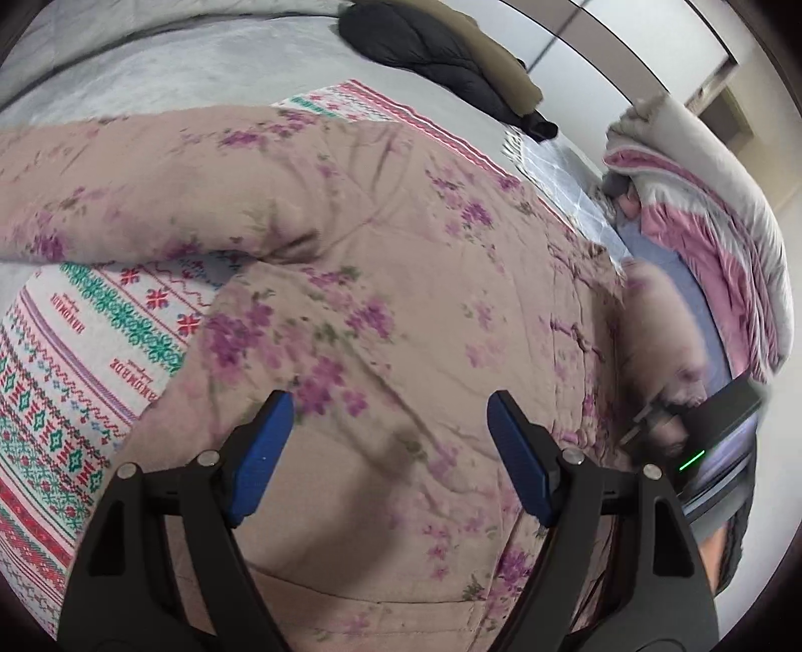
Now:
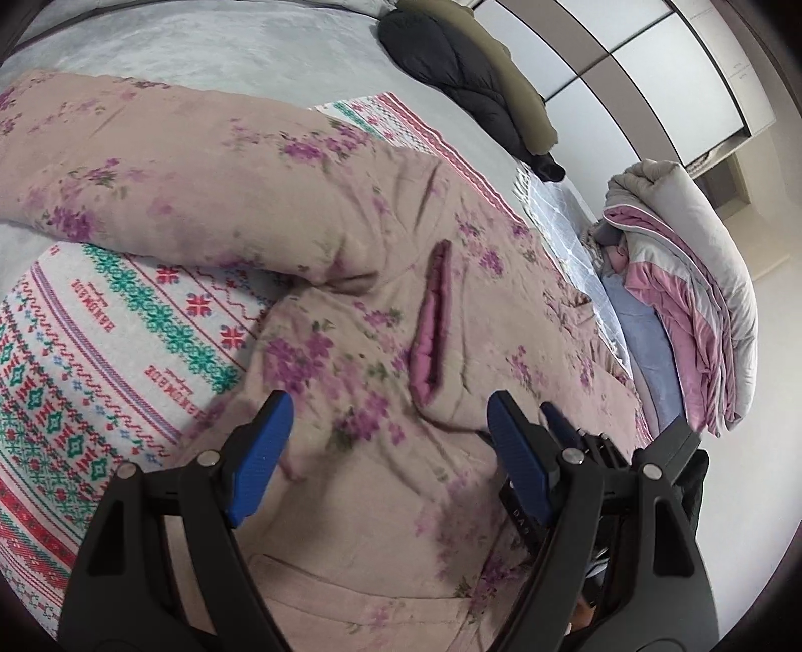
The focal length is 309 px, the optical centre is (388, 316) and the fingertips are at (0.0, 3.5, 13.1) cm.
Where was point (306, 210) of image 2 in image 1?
[238, 186]
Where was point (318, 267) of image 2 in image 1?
[252, 236]
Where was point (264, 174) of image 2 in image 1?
[200, 165]
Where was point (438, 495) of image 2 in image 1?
[415, 477]
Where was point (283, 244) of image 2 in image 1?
[213, 220]
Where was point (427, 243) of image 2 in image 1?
[390, 197]
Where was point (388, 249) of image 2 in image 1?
[335, 208]
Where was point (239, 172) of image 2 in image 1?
[178, 169]
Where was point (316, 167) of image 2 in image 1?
[253, 148]
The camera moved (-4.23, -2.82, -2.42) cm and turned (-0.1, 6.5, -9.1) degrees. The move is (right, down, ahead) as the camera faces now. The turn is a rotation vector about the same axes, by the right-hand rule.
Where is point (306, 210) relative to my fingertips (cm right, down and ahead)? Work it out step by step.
In image 1: (238, 186)
Lens distortion: too large to triangulate
Depth ≈ 16.3 cm
Right of the camera ≈ -4.6 cm
Down from the camera ≈ -6.0 cm
Offset = (right, down, depth) - fingertips = (-4.6, -6.0, 16.3) - (0.0, 3.5, 13.1) = (-4.6, -9.5, 3.2) cm
Would the fingertips close on that exact spot? no
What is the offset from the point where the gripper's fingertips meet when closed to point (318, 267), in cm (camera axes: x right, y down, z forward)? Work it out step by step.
In image 1: (252, 236)
Lens distortion: too large to triangulate
Depth ≈ 16.3 cm
Right of the camera ≈ -3.8 cm
Down from the camera ≈ -2.7 cm
Offset = (right, down, depth) - fingertips = (-3.8, -2.7, 16.3) - (0.0, 3.5, 13.1) = (-3.8, -6.2, 3.2) cm
Would the fingertips close on that exact spot? no
